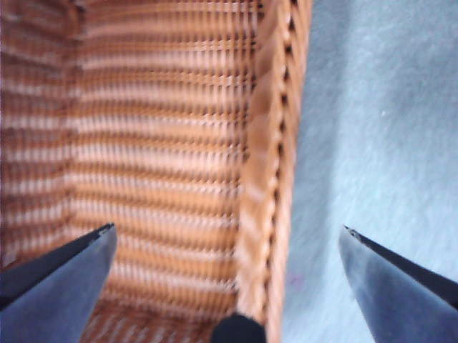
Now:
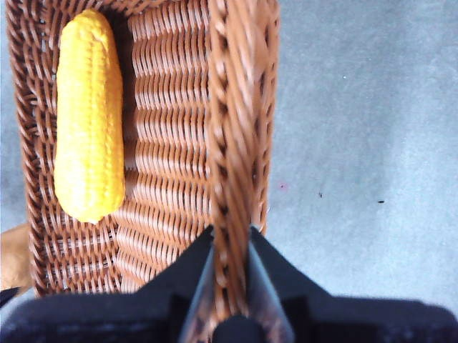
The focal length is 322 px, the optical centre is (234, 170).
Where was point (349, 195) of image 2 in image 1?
hidden
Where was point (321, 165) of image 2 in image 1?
hidden
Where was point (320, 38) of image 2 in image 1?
[337, 58]
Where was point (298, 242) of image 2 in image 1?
out of view
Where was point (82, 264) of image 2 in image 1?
out of view
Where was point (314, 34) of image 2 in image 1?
[328, 52]
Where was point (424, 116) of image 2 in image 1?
out of view
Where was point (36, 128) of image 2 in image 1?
out of view
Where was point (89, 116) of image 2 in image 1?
out of view
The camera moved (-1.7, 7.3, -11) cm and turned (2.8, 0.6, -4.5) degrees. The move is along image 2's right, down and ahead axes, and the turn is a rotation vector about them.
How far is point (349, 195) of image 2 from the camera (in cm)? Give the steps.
Match in image 1: hidden, so can't triangulate
Depth by eye: about 31.1 cm
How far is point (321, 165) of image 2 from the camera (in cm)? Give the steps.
Match in image 1: hidden, so can't triangulate
Depth by eye: about 31.6 cm
